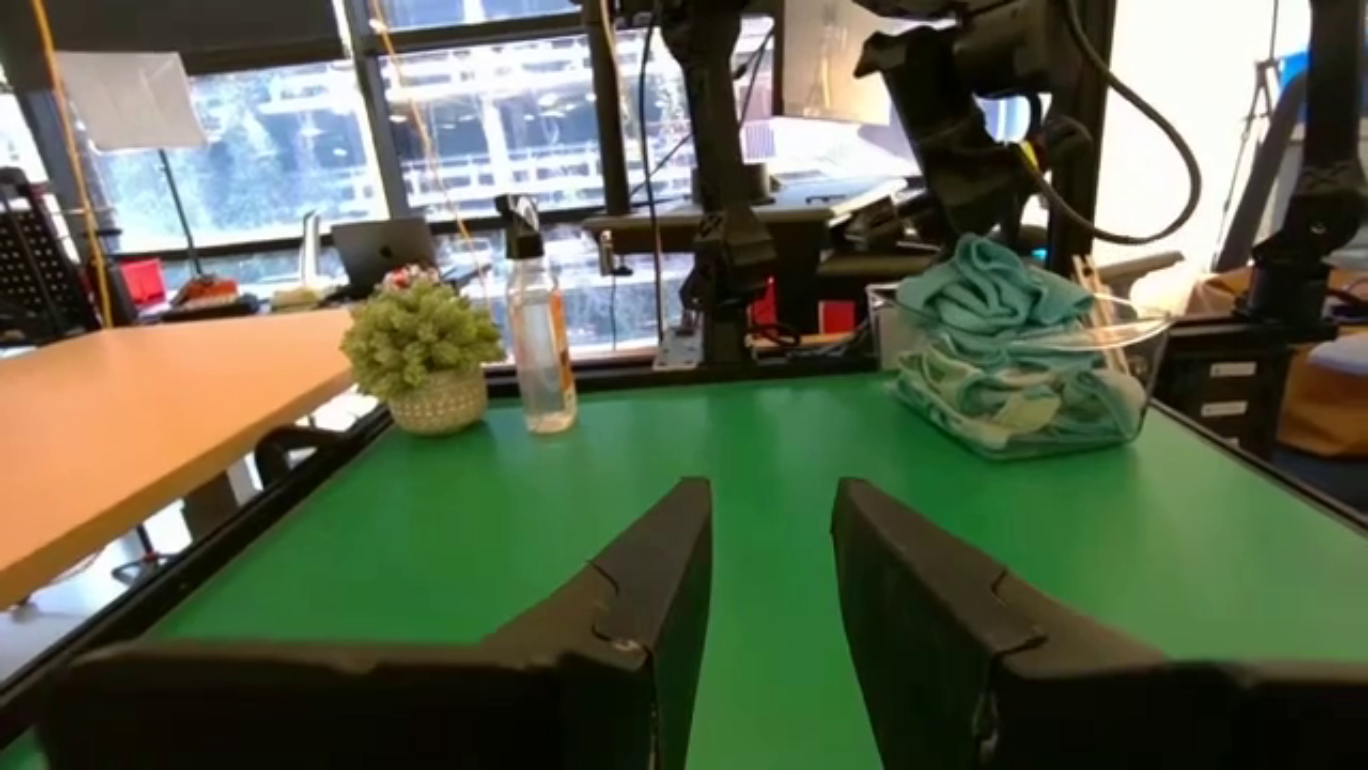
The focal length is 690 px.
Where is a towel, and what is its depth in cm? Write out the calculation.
Position in the image: (1022, 398)
Opposite edges: (897, 300), (1138, 426)
Apparent size = √((1138 − 897)² + (426 − 300)²) = 272 px
Real size ≈ 20.2 cm
Depth = focal length × real size ÷ apparent size = 690 × 20.2 ÷ 272 = 51.2 cm
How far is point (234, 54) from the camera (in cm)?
323.8
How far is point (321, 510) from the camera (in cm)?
55.1
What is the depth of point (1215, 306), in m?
1.155
